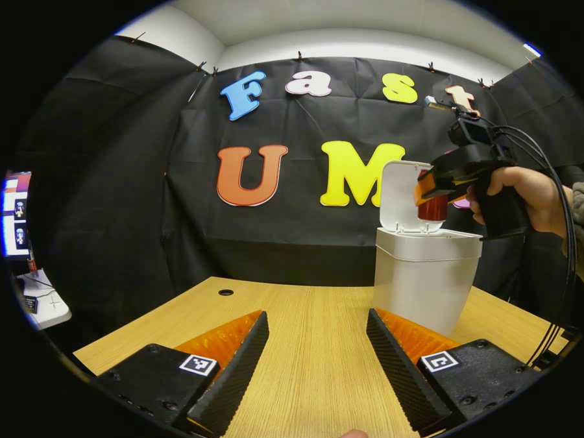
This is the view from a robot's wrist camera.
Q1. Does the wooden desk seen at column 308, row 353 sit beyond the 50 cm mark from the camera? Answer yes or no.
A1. No.

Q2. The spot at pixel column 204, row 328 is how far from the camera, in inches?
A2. The camera is 14.6 in from the spot at pixel column 204, row 328.

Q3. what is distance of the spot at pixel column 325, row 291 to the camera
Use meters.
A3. It's about 0.635 m away.

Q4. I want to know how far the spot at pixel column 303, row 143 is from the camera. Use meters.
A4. I'd say 0.765 m.

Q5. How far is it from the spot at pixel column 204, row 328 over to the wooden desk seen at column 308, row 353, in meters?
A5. Around 0.233 m, point to point.

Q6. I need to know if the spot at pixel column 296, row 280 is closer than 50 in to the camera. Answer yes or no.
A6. Yes.

